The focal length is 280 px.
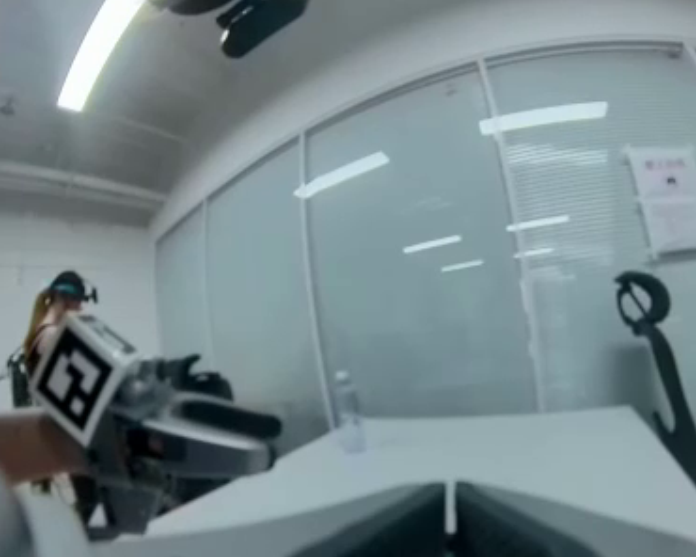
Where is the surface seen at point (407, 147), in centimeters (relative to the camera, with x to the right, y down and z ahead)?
(25.8, -65.4, 138.1)

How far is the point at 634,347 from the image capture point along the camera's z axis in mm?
664

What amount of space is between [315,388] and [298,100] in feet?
6.147

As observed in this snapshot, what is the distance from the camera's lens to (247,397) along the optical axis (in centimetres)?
190.9

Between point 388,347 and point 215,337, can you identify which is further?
point 215,337

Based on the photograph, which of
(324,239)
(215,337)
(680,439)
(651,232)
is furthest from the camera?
(215,337)

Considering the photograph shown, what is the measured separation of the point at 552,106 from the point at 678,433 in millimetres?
1360

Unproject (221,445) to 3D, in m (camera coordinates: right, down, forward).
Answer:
(-0.090, 0.102, 0.170)

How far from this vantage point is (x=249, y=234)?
2.023 meters

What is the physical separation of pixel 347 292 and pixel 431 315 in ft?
1.540

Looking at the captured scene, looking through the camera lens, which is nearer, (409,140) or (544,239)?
(544,239)

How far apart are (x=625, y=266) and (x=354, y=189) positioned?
4.314ft

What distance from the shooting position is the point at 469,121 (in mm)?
1209

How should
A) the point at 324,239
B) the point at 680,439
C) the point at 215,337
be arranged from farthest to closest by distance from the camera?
the point at 215,337 → the point at 324,239 → the point at 680,439

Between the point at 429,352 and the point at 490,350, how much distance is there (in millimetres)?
271

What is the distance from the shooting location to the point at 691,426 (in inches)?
10.13

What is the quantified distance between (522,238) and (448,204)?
36.0 cm

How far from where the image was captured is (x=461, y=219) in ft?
3.810

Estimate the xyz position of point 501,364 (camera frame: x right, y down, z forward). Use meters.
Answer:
(0.602, 0.332, 0.971)

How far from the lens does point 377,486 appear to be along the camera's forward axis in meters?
0.497

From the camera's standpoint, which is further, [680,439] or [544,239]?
[544,239]

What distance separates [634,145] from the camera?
2.489 feet

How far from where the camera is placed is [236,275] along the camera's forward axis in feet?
6.776
